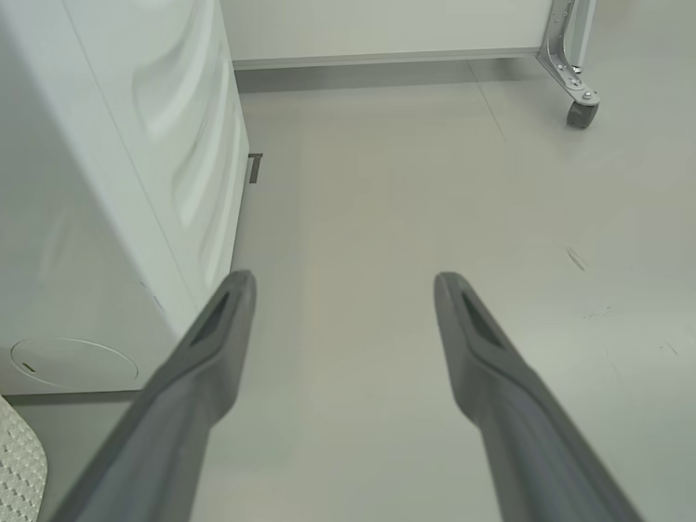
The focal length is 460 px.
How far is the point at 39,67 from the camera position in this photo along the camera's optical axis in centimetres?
22.7

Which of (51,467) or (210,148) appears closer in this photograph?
(51,467)

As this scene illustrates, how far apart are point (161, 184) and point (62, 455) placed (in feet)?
0.992

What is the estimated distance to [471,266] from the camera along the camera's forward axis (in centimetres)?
62.7

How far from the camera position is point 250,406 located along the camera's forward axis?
48.6 centimetres

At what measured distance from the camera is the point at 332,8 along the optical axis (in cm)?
86.2

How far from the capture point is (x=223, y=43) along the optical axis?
0.666 m

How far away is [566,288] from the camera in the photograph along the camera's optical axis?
1.969ft

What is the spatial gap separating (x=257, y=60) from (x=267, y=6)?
102 millimetres

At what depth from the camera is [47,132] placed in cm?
24.7

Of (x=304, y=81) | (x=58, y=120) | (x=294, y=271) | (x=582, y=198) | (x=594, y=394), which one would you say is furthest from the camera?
(x=304, y=81)

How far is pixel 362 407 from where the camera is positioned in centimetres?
48.5

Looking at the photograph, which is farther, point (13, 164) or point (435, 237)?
point (435, 237)

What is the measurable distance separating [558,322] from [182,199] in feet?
1.485

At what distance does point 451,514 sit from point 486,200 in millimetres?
471

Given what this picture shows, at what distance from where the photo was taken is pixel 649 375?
0.510 meters

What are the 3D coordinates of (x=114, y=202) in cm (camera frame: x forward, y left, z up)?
(29.9, 15.6, 3.9)

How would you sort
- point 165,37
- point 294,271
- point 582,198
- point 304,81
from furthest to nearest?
point 304,81
point 582,198
point 294,271
point 165,37

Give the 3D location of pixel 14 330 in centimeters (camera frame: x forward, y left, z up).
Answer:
(37.2, 28.5, -5.9)

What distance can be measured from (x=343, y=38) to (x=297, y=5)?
0.345 ft

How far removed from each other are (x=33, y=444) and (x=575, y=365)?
0.563 m

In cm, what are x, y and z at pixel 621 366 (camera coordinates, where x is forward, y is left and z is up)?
(51.8, -30.3, -11.8)

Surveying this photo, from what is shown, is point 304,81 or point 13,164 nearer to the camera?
point 13,164
